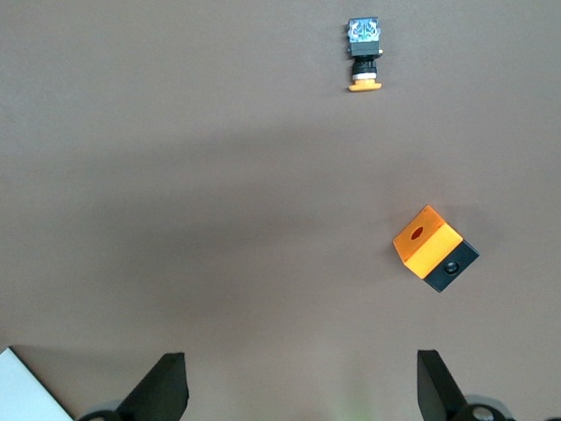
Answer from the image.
Starting a slow downward pan at the top of the picture, which would a viewer see before the other: the block at 432,247 or the button at 363,53?
The button

If the picture loses rows of pixels from its top, does the block at 432,247 outlast the button at 363,53?
Yes

